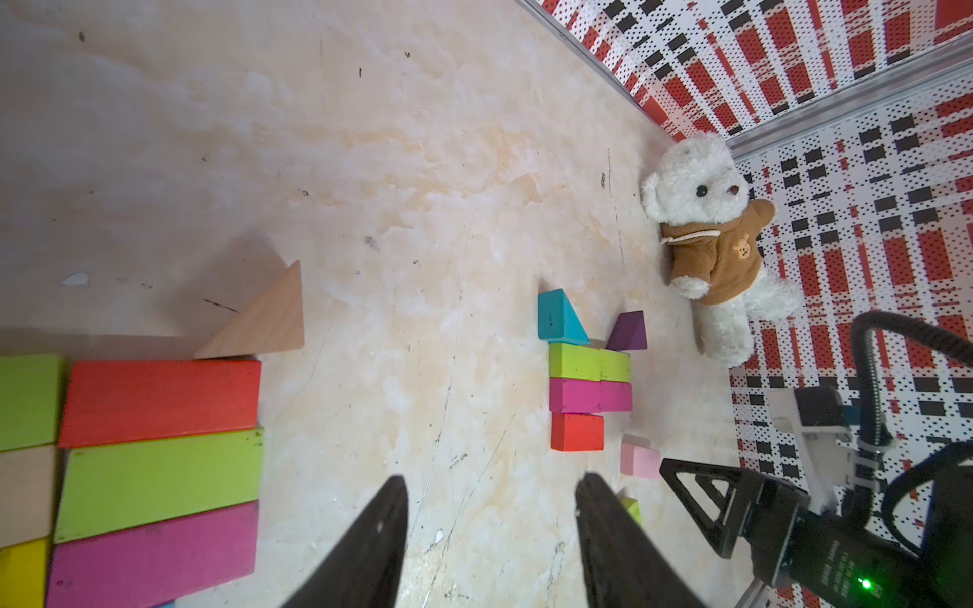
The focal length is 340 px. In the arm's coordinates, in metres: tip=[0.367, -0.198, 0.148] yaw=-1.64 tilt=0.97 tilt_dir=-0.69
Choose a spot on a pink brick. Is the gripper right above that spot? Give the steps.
Pink brick: at (640, 459)
Going straight down, the gripper lands at: (339, 446)
Error right in the picture ~ 0.308 m
Error up in the picture ~ -0.036 m
Picture right, in the arm's axes = (cos(yaw), sin(yaw)) = (cos(-1.64), sin(-1.64)) = (-0.069, -0.998)
Picture up, in the arm's axes = (-sin(yaw), cos(yaw)) = (0.998, -0.069)
Move = error right * picture right + error up * picture up = 0.308 * (-0.069, -0.998) + (-0.036) * (0.998, -0.069) = (-0.057, -0.305) m
Target = tip + move = (0.367, -0.198) + (-0.057, -0.305) = (0.310, -0.503) m
Length of the move = sqrt((-0.057)**2 + (-0.305)**2) = 0.310 m
Lined up (within 0.02 m)? 0.310 >= 0.02, so no
